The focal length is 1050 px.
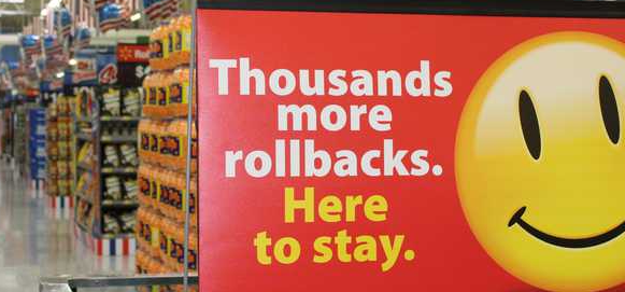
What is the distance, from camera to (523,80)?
191 cm

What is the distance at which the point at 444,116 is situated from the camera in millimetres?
1880

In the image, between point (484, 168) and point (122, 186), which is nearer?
point (484, 168)

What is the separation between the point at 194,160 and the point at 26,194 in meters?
13.2

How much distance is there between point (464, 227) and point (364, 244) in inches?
7.4

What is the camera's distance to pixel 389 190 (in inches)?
72.4

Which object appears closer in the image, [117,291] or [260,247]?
[260,247]

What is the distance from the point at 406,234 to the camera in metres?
1.85

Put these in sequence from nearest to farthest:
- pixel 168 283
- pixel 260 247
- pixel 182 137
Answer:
pixel 260 247 → pixel 168 283 → pixel 182 137

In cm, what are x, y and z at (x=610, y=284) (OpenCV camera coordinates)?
(55, 25, 194)

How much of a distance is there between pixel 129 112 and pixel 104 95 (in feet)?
0.98

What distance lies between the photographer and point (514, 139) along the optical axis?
1906 millimetres

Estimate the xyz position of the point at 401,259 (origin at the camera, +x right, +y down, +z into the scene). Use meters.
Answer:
(0.16, 0.20, 1.85)

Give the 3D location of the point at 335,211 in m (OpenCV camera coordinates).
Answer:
(0.04, 0.11, 1.81)

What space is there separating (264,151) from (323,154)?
11 cm

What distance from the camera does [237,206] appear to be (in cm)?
175

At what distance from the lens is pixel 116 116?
1015 centimetres

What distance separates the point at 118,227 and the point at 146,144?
345 cm

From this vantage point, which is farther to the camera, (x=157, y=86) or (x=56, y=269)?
(x=56, y=269)

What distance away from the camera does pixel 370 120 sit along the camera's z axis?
183 centimetres

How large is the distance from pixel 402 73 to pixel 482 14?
0.19m

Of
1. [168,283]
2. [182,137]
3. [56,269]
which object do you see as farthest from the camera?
[56,269]

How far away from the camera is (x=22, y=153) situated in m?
23.2
